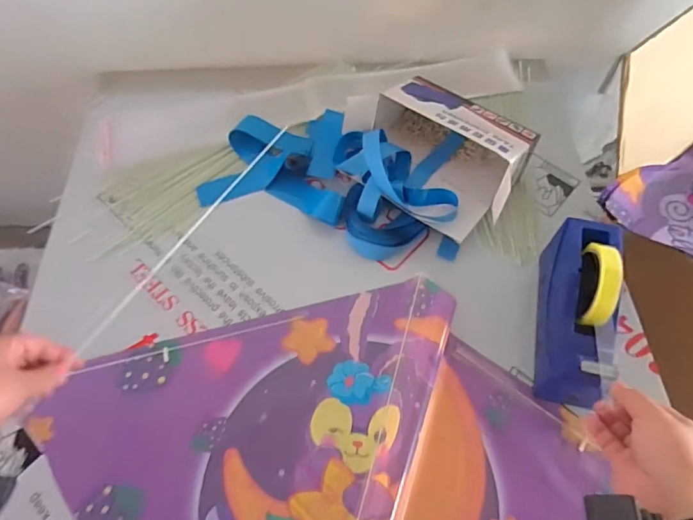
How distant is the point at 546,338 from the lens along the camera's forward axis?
1.932 ft

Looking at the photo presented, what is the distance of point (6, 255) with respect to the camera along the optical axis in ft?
3.53

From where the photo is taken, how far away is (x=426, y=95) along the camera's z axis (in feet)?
2.48

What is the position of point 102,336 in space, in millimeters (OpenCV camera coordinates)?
(-298, 93, 623)

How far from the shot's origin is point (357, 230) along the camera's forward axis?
0.71 metres

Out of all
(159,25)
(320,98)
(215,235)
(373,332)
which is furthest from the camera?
(159,25)

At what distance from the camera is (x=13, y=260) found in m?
1.08

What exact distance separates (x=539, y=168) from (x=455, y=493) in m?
0.47

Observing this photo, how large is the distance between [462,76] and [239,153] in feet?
1.28

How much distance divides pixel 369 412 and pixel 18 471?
1.275ft

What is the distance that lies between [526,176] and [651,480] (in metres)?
0.48

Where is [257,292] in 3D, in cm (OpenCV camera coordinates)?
(-11.6, 4.3, 66.4)

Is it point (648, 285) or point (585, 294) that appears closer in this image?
point (585, 294)

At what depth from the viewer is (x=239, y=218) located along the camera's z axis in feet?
2.38

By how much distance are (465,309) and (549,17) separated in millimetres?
528

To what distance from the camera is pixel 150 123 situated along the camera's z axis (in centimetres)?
83.9

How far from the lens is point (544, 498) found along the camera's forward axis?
0.54m

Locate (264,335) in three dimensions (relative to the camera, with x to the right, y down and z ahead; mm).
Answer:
(-102, 93, 634)

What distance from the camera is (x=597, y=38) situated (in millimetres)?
863

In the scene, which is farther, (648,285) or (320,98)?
(320,98)

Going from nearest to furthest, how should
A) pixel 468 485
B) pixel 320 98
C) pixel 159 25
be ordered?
1. pixel 468 485
2. pixel 320 98
3. pixel 159 25

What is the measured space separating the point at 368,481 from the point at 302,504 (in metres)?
0.07

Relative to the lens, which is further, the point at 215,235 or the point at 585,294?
the point at 215,235
